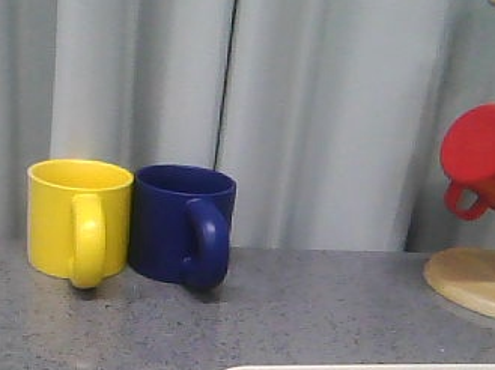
In the picture, if the yellow mug seen at x=78, y=208 slid a little to the left, would the sideways gap between the yellow mug seen at x=78, y=208 and the blue mug seen at x=182, y=205 widen? Answer: yes
Slicing the image top to bottom at a point between the yellow mug seen at x=78, y=208 and the blue mug seen at x=182, y=205, would the blue mug seen at x=182, y=205 be in the left or right half? Answer: right
